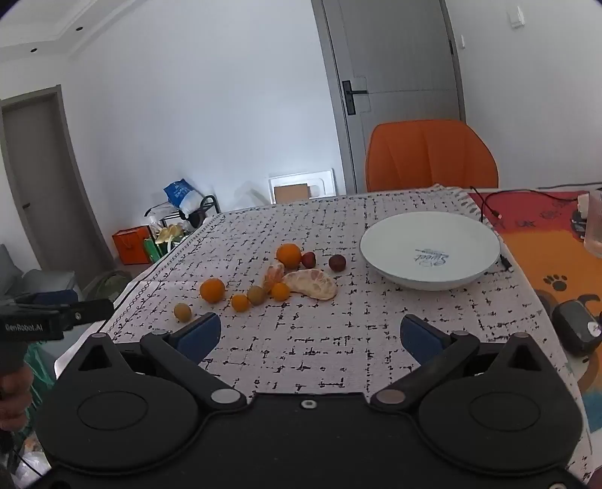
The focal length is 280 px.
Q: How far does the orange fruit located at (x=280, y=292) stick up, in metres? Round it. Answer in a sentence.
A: The orange fruit located at (x=280, y=292) stands 0.02 metres high.
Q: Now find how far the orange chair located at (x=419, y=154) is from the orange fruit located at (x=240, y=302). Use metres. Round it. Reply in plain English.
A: Straight-line distance, the orange fruit located at (x=240, y=302) to the orange chair located at (x=419, y=154): 0.80 metres.
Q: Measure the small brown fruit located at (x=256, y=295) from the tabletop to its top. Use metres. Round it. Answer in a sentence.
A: As it sits, the small brown fruit located at (x=256, y=295) is 0.02 metres tall.
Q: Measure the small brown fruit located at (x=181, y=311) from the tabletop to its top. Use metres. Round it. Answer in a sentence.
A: The small brown fruit located at (x=181, y=311) rises 0.02 metres from the tabletop.
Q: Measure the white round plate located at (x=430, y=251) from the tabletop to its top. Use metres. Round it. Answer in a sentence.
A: The white round plate located at (x=430, y=251) rises 0.04 metres from the tabletop.
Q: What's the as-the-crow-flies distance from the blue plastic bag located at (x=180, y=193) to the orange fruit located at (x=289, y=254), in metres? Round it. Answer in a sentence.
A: As the crow flies, the blue plastic bag located at (x=180, y=193) to the orange fruit located at (x=289, y=254) is 1.86 metres.
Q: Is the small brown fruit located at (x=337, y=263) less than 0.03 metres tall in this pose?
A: yes
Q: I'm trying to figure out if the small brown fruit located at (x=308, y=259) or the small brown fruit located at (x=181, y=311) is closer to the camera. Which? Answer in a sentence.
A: Of the small brown fruit located at (x=308, y=259) and the small brown fruit located at (x=181, y=311), nearest the camera position is the small brown fruit located at (x=181, y=311).
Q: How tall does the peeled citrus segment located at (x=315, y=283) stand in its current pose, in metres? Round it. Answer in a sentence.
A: As it sits, the peeled citrus segment located at (x=315, y=283) is 0.02 metres tall.
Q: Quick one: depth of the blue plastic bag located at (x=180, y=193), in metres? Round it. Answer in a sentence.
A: The blue plastic bag located at (x=180, y=193) lies at roughly 1.97 metres from the camera.
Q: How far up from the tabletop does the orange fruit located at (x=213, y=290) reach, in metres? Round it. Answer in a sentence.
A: As it sits, the orange fruit located at (x=213, y=290) is 0.03 metres tall.
